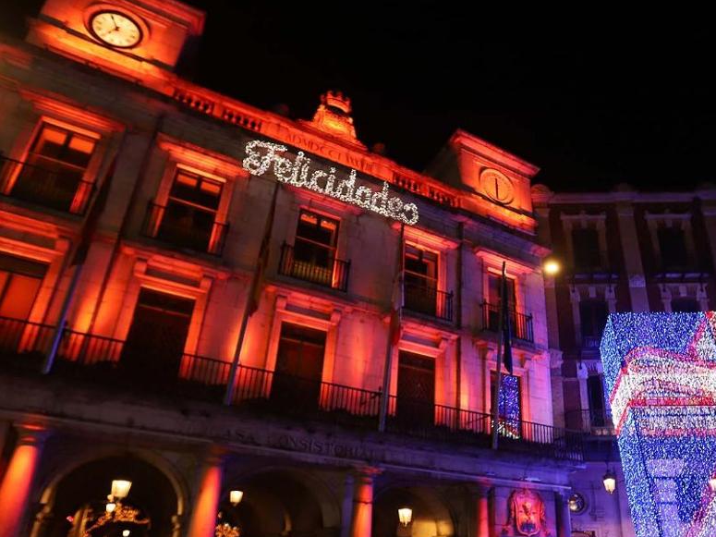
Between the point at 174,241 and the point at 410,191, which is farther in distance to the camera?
the point at 410,191

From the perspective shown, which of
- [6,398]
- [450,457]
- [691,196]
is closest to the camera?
[6,398]

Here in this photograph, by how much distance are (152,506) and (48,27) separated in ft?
47.4

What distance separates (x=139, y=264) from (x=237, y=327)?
3.08 meters

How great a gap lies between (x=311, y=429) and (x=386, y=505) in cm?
462

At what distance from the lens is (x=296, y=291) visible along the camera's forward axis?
1651 centimetres

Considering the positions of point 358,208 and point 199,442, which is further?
point 358,208

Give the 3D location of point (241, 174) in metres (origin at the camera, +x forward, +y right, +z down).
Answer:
(17.88, -3.59, -2.95)

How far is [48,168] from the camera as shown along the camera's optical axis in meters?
15.9

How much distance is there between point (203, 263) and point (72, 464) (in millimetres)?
5872

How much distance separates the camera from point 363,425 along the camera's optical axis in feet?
47.2

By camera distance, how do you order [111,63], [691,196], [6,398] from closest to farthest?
[6,398] → [111,63] → [691,196]

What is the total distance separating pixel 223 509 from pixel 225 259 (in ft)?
26.9

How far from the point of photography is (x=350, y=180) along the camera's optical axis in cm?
1880

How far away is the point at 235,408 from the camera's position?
13713 millimetres

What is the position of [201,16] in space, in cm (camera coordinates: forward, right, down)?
(1909, -503, -830)

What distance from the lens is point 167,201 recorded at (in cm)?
1688

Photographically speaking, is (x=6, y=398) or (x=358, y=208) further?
(x=358, y=208)

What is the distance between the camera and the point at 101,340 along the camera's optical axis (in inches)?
559

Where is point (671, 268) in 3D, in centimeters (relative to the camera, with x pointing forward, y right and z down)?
(2153, 1340, -2)

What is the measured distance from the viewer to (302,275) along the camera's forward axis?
681 inches

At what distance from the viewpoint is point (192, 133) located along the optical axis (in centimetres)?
1762

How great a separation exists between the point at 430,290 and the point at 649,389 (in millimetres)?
7806
